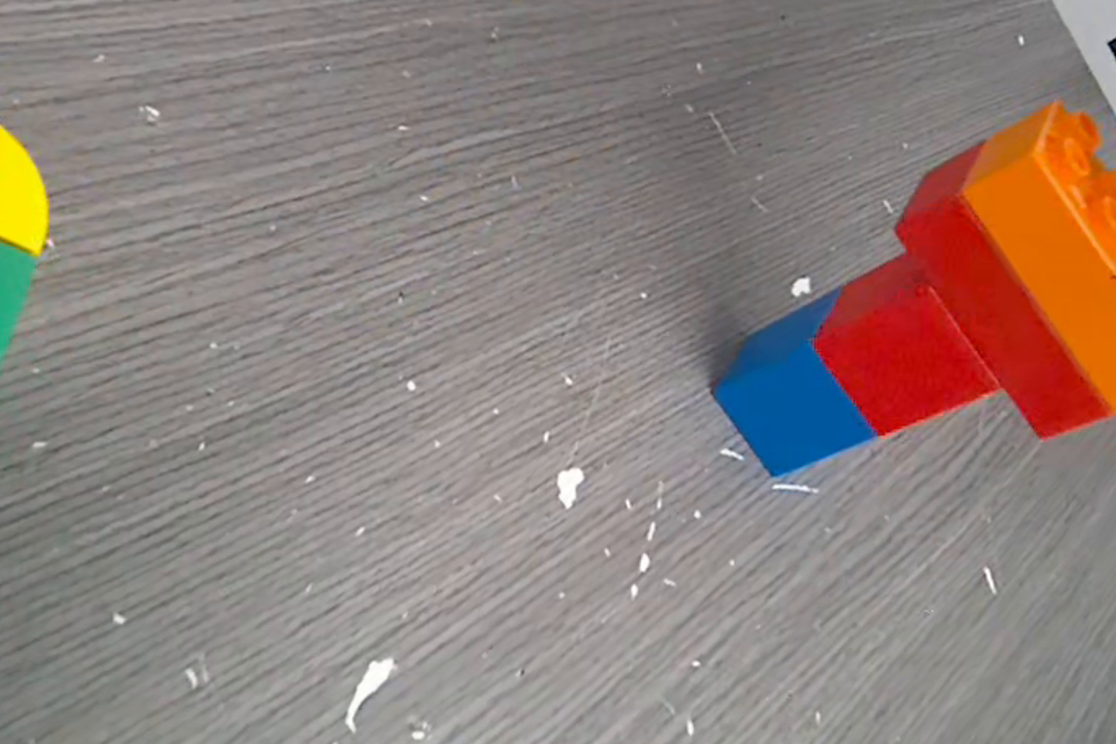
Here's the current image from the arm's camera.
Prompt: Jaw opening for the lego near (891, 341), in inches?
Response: About 1.4 inches.

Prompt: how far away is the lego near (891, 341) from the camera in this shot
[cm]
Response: Close to 28.2 centimetres.

